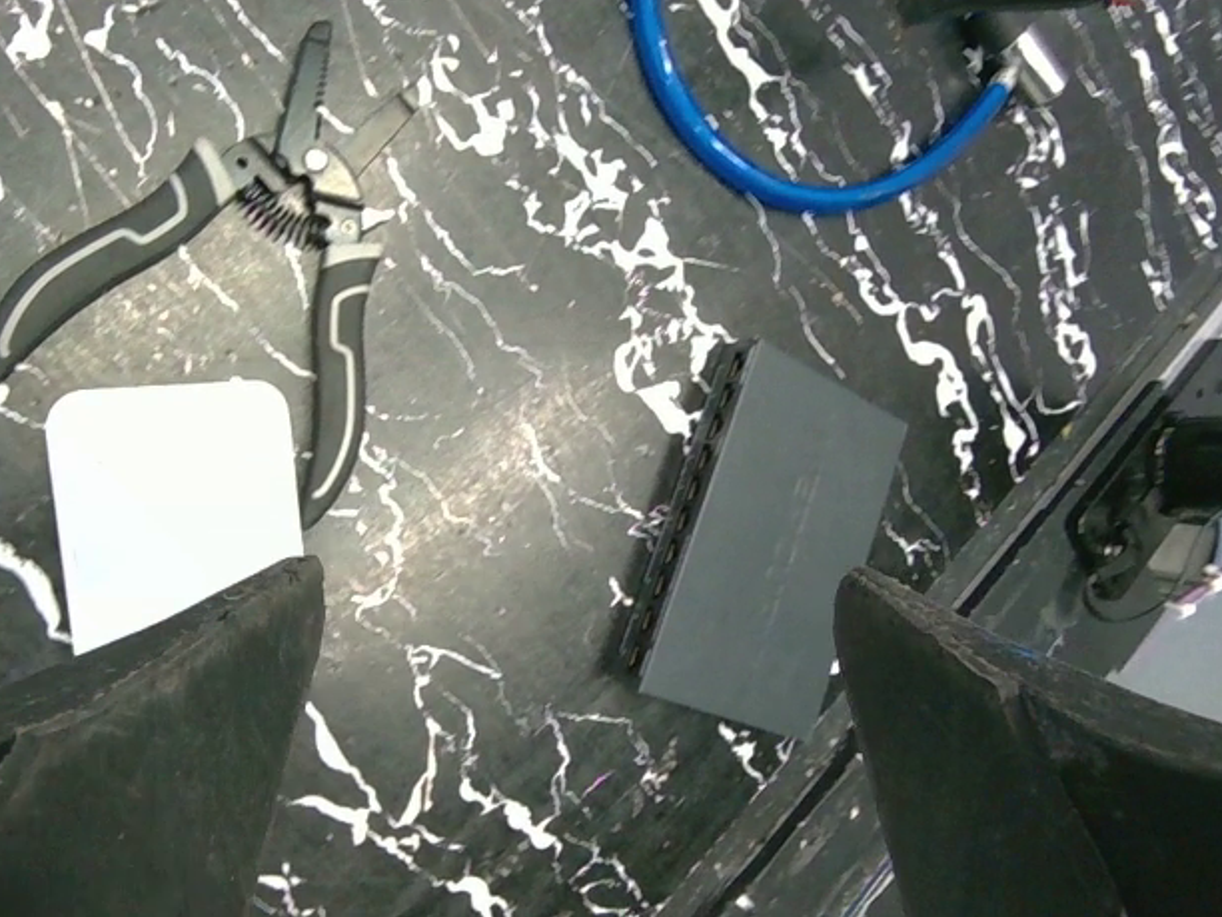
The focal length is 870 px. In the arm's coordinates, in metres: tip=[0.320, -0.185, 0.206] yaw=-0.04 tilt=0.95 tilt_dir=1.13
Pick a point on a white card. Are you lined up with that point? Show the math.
White card: pixel (166, 454)
Going straight down, the gripper lands at: (333, 509)
Error right in the picture ≈ -0.056 m
Error up in the picture ≈ 0.021 m
Picture right, in the arm's axes = (cos(yaw), sin(yaw)) = (cos(-0.04), sin(-0.04)) = (0.999, -0.040)
Picture up, in the arm's axes = (-sin(yaw), cos(yaw)) = (0.040, 0.999)
Move = error right · picture right + error up · picture up = -0.056 · (0.999, -0.040) + 0.021 · (0.040, 0.999) = (-0.055, 0.023) m
Target = tip + move = (0.320, -0.185) + (-0.055, 0.023) = (0.265, -0.162) m
Distance to move = √((-0.055)² + 0.023²) = 0.060 m
Lined up (within 0.02 m)? 0.060 ≥ 0.02, so no
